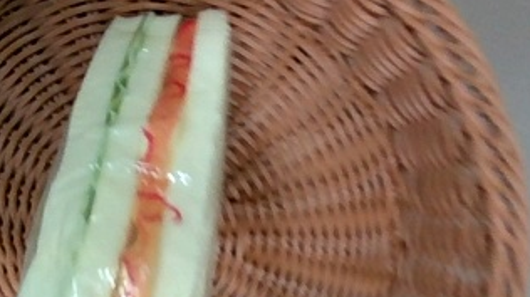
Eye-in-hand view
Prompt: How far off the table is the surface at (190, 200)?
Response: The surface at (190, 200) is 7.0 centimetres above the table.

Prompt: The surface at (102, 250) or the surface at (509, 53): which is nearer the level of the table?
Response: Of the surface at (102, 250) and the surface at (509, 53), the surface at (509, 53) is lower.

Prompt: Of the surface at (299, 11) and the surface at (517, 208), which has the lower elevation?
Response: The one that's lower is the surface at (299, 11).

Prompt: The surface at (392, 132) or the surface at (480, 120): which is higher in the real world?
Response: Of the surface at (392, 132) and the surface at (480, 120), the surface at (480, 120) is higher.

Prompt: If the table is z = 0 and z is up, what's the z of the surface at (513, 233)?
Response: The surface at (513, 233) is 5.5 centimetres above the table.

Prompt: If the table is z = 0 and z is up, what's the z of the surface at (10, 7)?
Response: Measured up from the table, the surface at (10, 7) is at 1.9 centimetres.

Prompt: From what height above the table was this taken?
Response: The lens's height over the table is 29.2 centimetres.

